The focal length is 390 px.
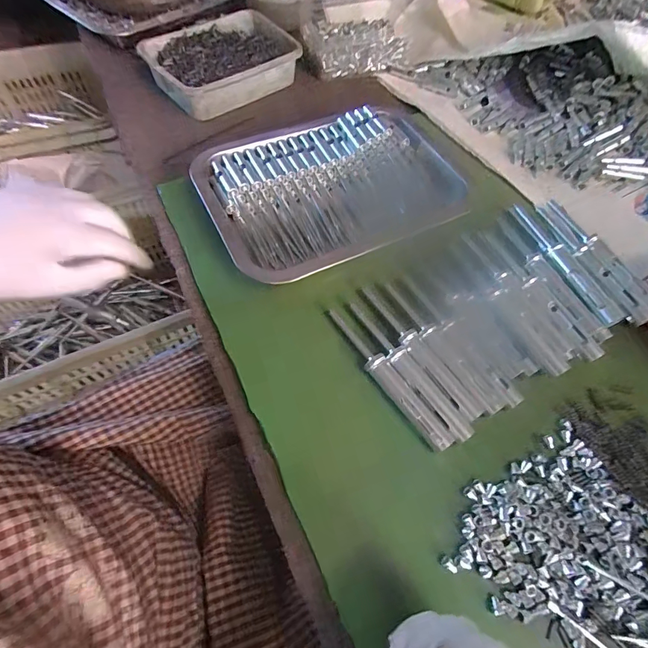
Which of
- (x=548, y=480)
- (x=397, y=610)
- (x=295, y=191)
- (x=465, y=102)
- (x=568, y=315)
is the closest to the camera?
(x=397, y=610)

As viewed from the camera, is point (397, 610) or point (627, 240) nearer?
point (397, 610)

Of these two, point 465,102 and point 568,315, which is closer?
point 568,315

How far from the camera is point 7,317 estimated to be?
3.013ft

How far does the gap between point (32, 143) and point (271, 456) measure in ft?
3.42

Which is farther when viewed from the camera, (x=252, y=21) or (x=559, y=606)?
(x=252, y=21)

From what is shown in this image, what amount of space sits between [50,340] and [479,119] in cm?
98.6

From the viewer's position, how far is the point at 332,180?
17.04 inches

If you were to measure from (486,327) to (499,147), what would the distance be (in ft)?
0.93

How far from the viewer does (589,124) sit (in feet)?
1.69

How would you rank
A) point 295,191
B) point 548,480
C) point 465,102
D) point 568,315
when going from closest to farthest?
point 548,480, point 568,315, point 295,191, point 465,102

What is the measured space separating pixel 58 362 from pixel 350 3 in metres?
0.70

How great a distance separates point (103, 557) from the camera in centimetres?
25.9

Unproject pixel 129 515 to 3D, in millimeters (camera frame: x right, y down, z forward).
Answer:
(-162, 159, 328)

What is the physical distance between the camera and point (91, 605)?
23.2 cm

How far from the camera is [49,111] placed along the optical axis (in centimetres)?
119.9

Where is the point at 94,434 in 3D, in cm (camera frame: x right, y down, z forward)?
(-21.1, 10.2, 36.3)

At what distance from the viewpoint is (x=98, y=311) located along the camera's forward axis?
96.2 cm

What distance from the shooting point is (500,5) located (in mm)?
667

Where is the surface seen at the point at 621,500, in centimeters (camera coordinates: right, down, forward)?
(22.0, 13.1, 29.2)

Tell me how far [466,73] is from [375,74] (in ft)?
0.42

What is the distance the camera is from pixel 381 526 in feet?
0.93

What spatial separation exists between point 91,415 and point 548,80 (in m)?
0.73
